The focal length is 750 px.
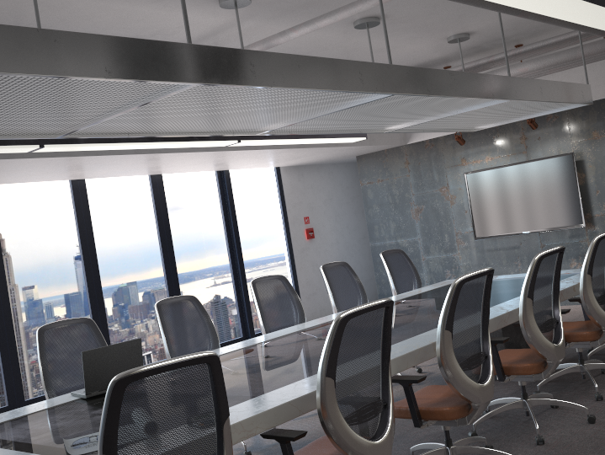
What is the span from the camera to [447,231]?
35.3ft

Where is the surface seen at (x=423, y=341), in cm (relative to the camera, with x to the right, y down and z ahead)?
(72, 68, 443)

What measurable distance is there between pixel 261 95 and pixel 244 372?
1622 millimetres

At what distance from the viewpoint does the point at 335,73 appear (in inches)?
171

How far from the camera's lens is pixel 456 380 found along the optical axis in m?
3.91

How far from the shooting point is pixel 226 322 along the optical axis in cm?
1075

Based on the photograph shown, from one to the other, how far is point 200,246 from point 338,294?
394cm

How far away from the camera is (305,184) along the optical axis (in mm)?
12121

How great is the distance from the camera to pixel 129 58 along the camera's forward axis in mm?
3339

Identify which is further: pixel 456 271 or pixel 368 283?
pixel 368 283

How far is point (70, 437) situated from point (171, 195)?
22.9ft

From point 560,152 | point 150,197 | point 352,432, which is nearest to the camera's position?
point 352,432

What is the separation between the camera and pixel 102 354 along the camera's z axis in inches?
176

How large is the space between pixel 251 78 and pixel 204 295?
6963 mm

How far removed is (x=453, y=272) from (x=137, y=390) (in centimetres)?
861

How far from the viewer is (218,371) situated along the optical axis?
270cm

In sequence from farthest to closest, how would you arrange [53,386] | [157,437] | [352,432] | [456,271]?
1. [456,271]
2. [53,386]
3. [352,432]
4. [157,437]

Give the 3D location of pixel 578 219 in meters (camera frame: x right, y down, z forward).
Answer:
(3.49, -0.10, 9.25)

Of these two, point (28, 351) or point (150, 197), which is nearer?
point (28, 351)

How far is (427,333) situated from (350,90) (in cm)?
160

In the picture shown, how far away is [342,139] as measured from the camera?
834 centimetres

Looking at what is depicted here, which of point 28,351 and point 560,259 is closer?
point 560,259

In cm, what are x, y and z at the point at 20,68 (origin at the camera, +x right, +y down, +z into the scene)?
(-110, -62, 297)
